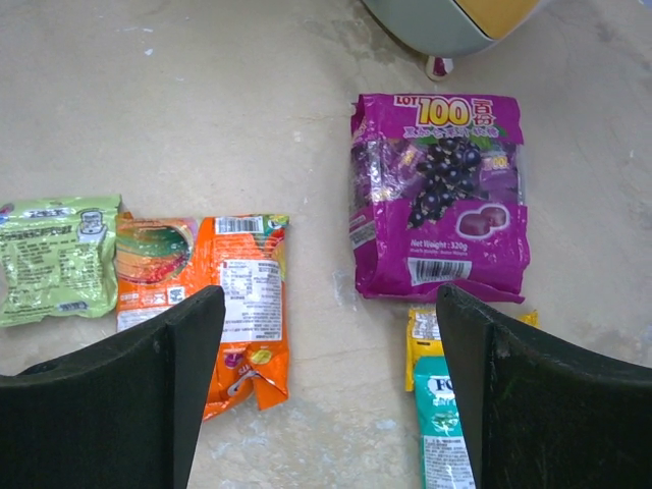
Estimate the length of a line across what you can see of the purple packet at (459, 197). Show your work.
True size: about 13.0 cm
Endpoints: (352, 197), (522, 198)
Apparent size = sqrt((522 - 352)^2 + (198 - 197)^2) = 170 px
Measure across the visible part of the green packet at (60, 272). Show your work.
True size: about 9.1 cm
Endpoints: (60, 199), (60, 315)
Apparent size = 315 - 199 = 116 px
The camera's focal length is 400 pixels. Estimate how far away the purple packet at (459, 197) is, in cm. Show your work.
Distance from the camera = focal length * true size / apparent size = 400 * 13.0 / 170 = 30.6 cm
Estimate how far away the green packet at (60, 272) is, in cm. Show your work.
Distance from the camera = focal length * true size / apparent size = 400 * 9.1 / 116 = 31.4 cm
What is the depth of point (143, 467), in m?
0.09
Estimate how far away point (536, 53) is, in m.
0.40
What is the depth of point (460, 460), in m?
0.29
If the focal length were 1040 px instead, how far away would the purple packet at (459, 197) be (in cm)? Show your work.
Distance from the camera = focal length * true size / apparent size = 1040 * 13.0 / 170 = 79.5 cm
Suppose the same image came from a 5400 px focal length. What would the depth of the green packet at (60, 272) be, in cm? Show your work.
Distance from the camera = focal length * true size / apparent size = 5400 * 9.1 / 116 = 423.6 cm
